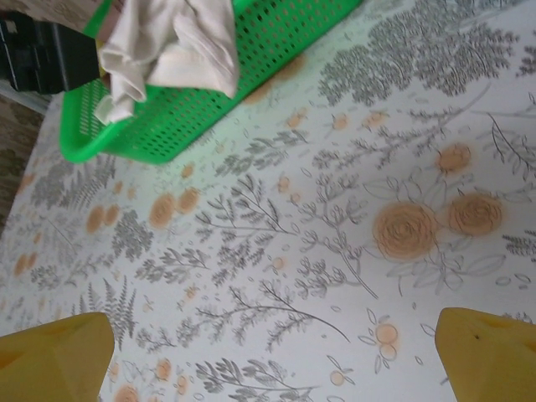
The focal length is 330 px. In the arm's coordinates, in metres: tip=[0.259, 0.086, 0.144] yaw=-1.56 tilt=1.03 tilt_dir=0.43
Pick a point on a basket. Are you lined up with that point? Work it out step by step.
Basket: at (276, 29)
Going straight down, the gripper lands at: (400, 342)
Offset right in the image ≈ -0.042 m
Offset up in the image ≈ 0.250 m
Image right, in the arm's axes = (cos(yaw), sin(yaw)) = (cos(-1.56), sin(-1.56)) = (0.011, -1.000)
Image up, in the arm's axes = (-sin(yaw), cos(yaw)) = (1.000, 0.011)
Move = offset right × image right + offset up × image up = -0.042 × (0.011, -1.000) + 0.250 × (1.000, 0.011) = (0.250, 0.045) m
Goal = tip + move = (0.259, 0.086) + (0.250, 0.045) = (0.509, 0.131) m
Distance to move = √(0.250² + 0.045²) = 0.254 m
Lined up (within 0.02 m)? 0.254 ≥ 0.02, so no
